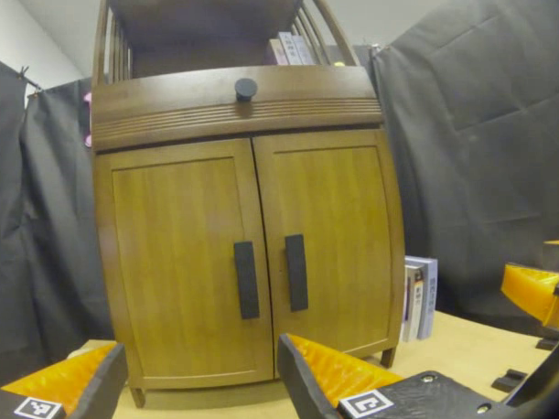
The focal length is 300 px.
depth of the spot at pixel (130, 209)	43.4 centimeters
the spot at pixel (104, 226) → the spot at pixel (220, 343) length	31.5 centimeters
closer to camera (the spot at pixel (220, 343) vs the spot at pixel (42, 381))	the spot at pixel (42, 381)
farther one between the spot at pixel (104, 226) and the spot at pixel (303, 70)	the spot at pixel (303, 70)
distance the spot at pixel (303, 70) to the spot at pixel (42, 381)	65.5 centimeters
distance from the spot at pixel (130, 209) to the spot at pixel (311, 102)	41.4 centimeters
